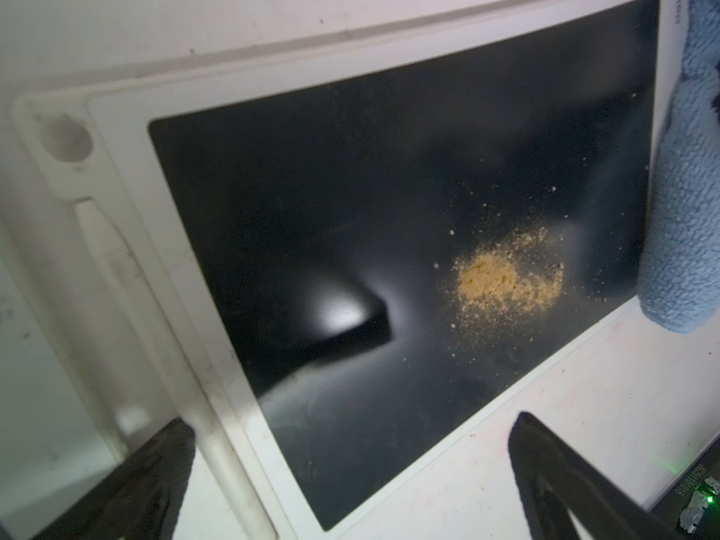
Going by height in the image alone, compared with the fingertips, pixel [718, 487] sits lower.
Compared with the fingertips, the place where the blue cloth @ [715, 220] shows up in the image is higher.
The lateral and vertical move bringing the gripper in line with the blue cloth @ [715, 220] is 16.7 cm right and 3.1 cm up.
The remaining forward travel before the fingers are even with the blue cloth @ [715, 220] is 7.5 cm.
